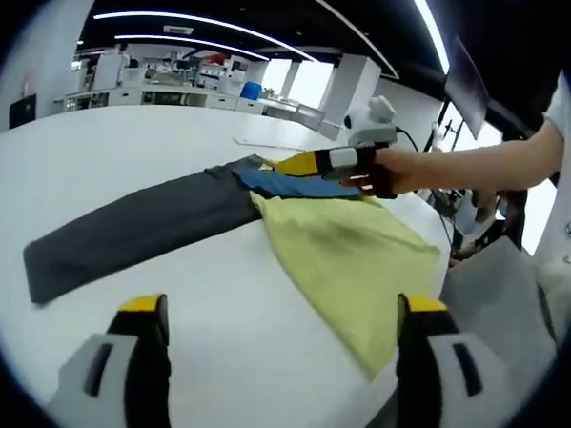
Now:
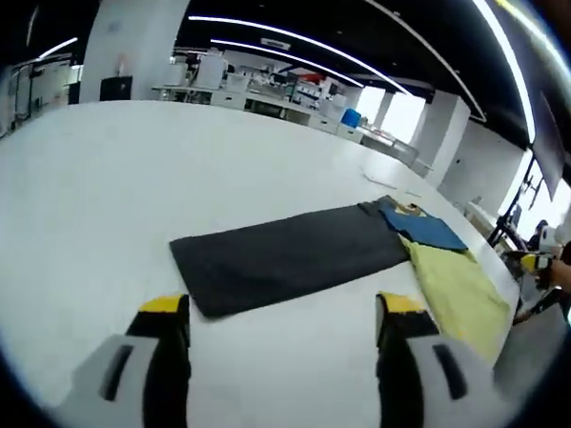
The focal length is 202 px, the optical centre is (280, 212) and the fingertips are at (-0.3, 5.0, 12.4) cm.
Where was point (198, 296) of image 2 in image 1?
[35, 287]
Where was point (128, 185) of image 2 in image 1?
out of view
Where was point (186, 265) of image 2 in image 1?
[30, 265]
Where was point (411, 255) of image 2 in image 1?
[260, 211]
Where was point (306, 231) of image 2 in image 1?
[131, 209]
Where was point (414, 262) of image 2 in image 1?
[264, 218]
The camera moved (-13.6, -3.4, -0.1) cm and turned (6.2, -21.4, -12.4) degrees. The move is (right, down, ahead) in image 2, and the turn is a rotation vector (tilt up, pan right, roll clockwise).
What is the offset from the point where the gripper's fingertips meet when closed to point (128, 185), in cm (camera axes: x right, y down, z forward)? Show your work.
Match in image 1: out of view, so can't triangulate
Estimated depth ≈ 22.6 cm
Right of the camera ≈ -21.8 cm
Down from the camera ≈ -3.9 cm
Offset = (right, down, depth) - fingertips = (-21.8, -3.9, 22.6) - (-0.3, 5.0, 12.4) = (-21.5, -8.9, 10.2) cm
Would closing now pinch that exact spot? no
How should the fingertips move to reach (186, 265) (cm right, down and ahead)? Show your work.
Match in image 1: (30, 265)
Lens distortion: too large to triangulate
Estimated depth ≈ 16.6 cm
Right of the camera ≈ -8.6 cm
Down from the camera ≈ 4.8 cm
Offset = (right, down, depth) - fingertips = (-8.6, 4.8, 16.6) - (-0.3, 5.0, 12.4) = (-8.3, -0.2, 4.2) cm
Would closing now pinch that exact spot? no
